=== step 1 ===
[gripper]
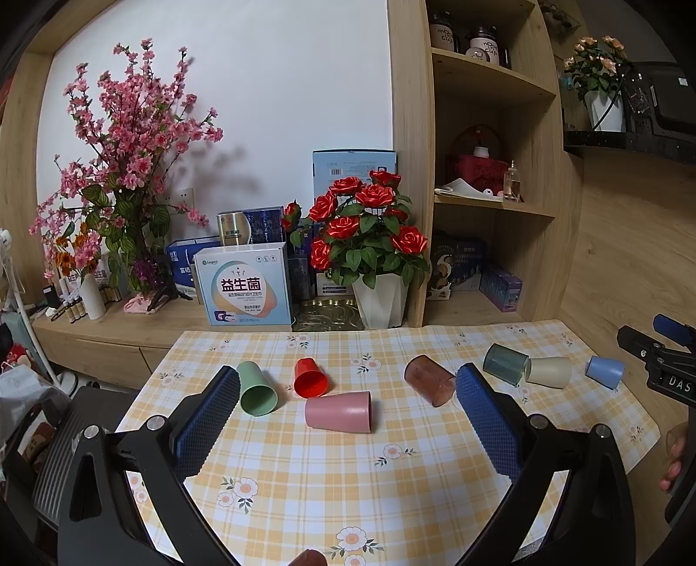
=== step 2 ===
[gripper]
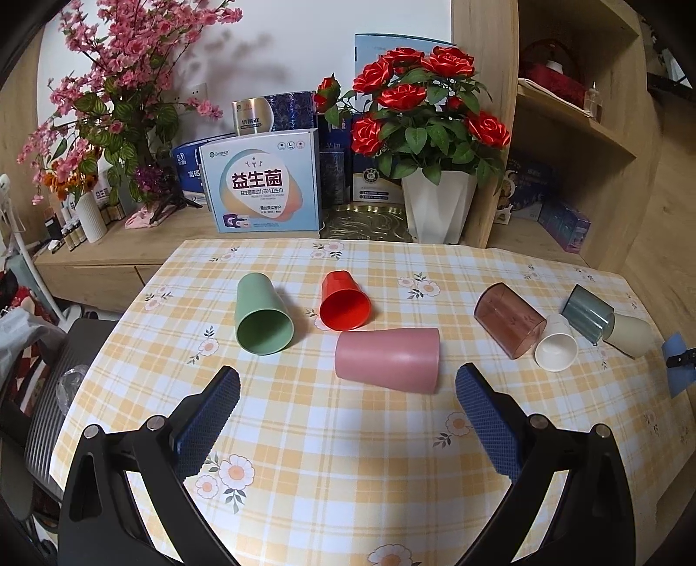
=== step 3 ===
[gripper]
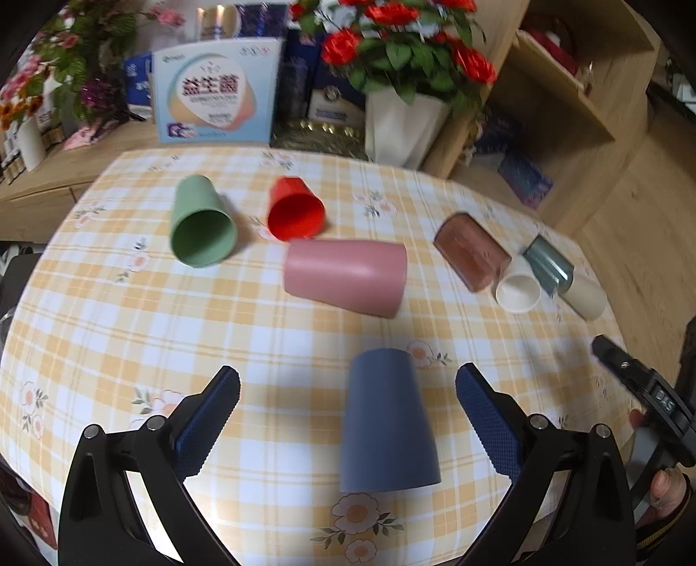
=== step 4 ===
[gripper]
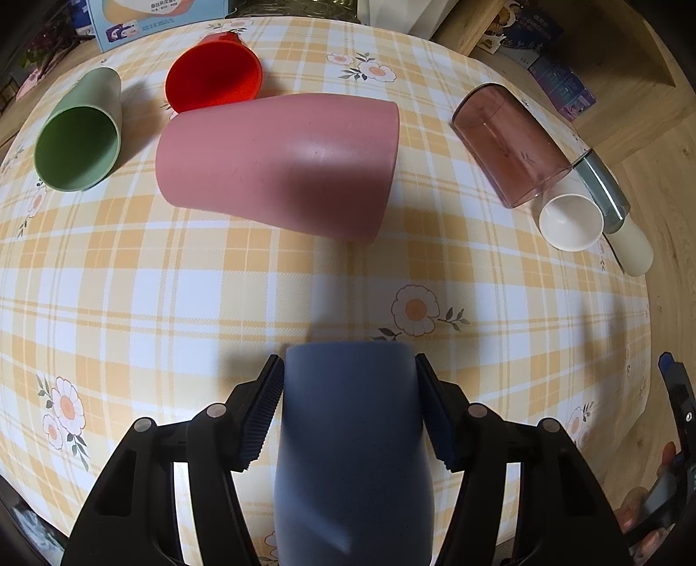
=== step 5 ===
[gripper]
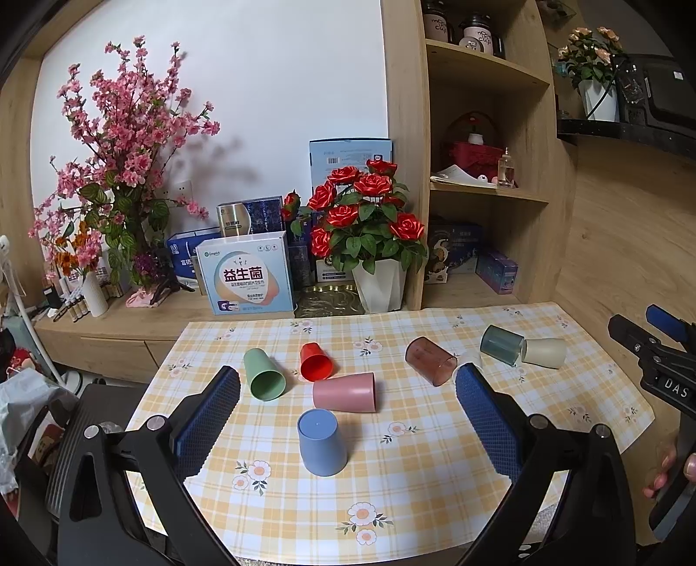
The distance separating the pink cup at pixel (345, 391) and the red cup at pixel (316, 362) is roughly 132 mm.
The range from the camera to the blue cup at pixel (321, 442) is 297 mm.
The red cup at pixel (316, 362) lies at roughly 537 mm from the camera.
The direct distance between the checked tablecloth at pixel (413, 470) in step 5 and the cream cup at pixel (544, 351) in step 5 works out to 395 mm.
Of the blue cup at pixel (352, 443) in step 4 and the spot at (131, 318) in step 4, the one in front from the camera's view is the blue cup at pixel (352, 443) in step 4.
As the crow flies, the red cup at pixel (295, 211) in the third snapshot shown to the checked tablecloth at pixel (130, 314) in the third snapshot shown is 224 mm.
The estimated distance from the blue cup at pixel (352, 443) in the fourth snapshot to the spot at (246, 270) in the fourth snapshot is 99 mm.
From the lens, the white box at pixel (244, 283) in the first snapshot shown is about 723 mm away.
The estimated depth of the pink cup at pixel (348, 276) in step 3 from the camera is 224 mm.
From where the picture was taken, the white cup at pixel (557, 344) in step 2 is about 275 mm away.
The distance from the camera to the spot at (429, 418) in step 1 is 430 mm.
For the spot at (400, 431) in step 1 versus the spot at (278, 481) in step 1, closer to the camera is the spot at (278, 481) in step 1.
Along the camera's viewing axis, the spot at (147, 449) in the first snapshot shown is 51 mm out.
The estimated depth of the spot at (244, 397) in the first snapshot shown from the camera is 444 mm.
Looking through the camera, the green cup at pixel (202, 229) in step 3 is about 272 mm away.
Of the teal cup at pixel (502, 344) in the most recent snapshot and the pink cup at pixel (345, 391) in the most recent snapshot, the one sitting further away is the teal cup.
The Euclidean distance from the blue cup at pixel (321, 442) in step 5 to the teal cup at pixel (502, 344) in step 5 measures 438 mm.
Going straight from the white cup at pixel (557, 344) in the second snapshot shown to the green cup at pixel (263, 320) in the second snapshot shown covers 408 mm.
